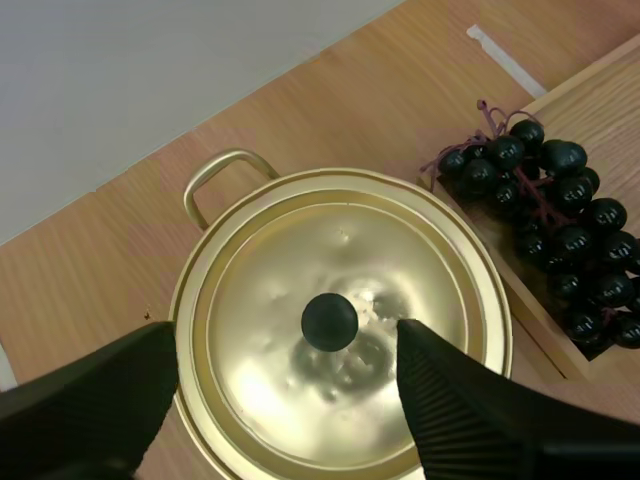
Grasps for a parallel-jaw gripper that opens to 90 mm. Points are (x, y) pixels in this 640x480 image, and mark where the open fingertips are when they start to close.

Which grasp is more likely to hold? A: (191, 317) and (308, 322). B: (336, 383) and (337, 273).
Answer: B

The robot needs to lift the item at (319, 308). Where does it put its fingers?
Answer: [[288, 352], [373, 301]]

